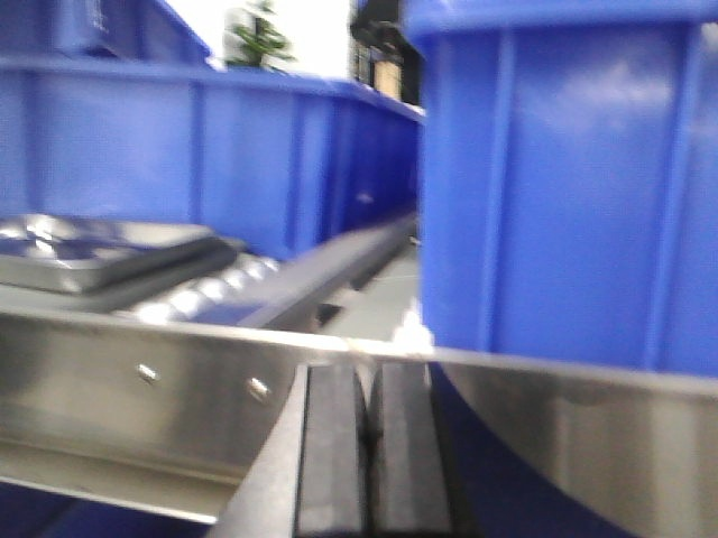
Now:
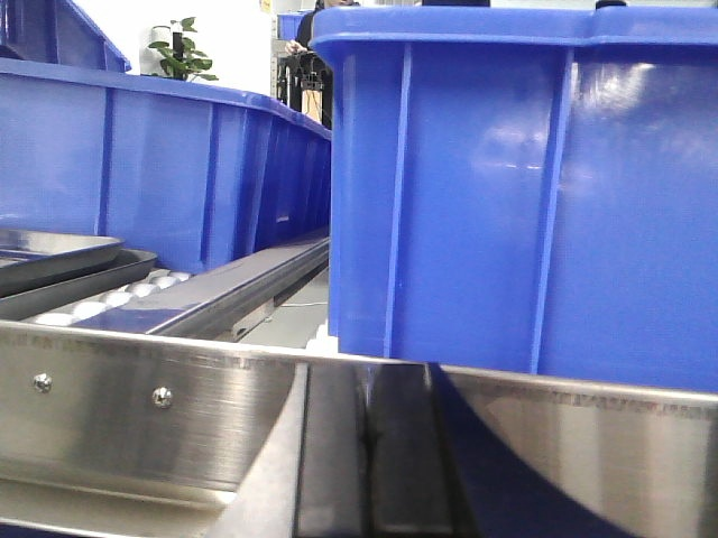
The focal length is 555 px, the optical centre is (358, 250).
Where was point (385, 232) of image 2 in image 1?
[481, 224]
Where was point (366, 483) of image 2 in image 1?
on the gripper
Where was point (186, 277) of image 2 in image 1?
[273, 263]
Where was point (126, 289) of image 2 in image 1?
[217, 275]
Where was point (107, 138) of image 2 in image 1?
[196, 130]
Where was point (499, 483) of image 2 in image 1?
on the gripper
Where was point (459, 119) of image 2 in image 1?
[564, 99]
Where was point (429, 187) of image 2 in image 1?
[529, 175]
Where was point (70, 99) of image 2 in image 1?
[161, 93]
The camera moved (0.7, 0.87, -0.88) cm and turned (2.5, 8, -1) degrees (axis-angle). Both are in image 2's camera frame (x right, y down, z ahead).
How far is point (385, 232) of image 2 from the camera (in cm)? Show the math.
Match in image 1: (481, 224)
Lens distortion: small
With the camera's turn undone = (481, 224) rotated by (-2.5, -8, 1) degrees = (402, 250)
Disparity in y = 250 - 232 = 18 px
Pixels from centre = 250 - 250 = 0 px
Depth = (focal length * move down - pixels from centre * move ahead) / disparity = (555 * 0.87 - 0 * (-0.88)) / 18 = (482.85 - 0) / 18 = 482.85 / 18 = 26.8 cm
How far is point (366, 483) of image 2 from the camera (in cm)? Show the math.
Match in image 1: it moves with the camera, so can't triangulate
Depth by eye ~ 7.9 cm
